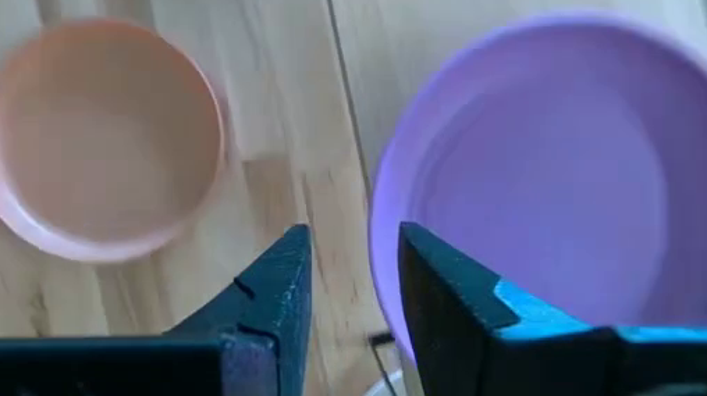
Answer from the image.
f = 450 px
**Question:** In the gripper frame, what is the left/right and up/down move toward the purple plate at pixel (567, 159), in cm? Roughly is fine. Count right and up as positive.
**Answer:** 12, -2

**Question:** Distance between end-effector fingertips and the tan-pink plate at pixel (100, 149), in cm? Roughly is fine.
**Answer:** 31

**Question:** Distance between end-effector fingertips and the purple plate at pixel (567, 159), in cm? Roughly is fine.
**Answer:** 17

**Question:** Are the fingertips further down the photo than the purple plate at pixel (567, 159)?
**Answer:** yes

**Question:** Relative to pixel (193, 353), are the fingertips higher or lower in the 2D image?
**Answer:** higher

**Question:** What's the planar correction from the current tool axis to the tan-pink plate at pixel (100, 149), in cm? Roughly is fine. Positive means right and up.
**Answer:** -18, -6

